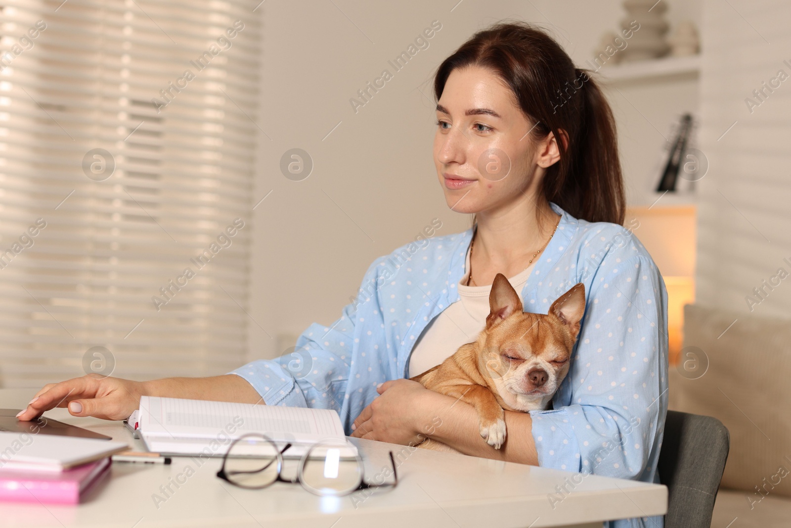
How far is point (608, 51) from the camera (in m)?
3.104
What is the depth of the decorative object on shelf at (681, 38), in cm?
285.2
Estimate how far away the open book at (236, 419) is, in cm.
87.5
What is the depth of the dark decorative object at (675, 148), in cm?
289.5
